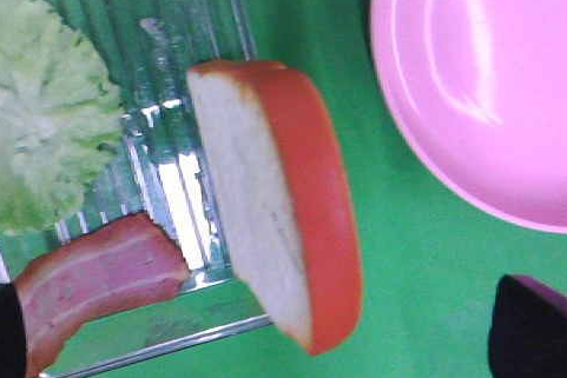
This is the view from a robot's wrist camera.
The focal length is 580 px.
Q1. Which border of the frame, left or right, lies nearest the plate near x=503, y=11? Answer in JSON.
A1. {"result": "right"}

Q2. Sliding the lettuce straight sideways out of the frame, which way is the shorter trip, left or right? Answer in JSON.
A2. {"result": "left"}

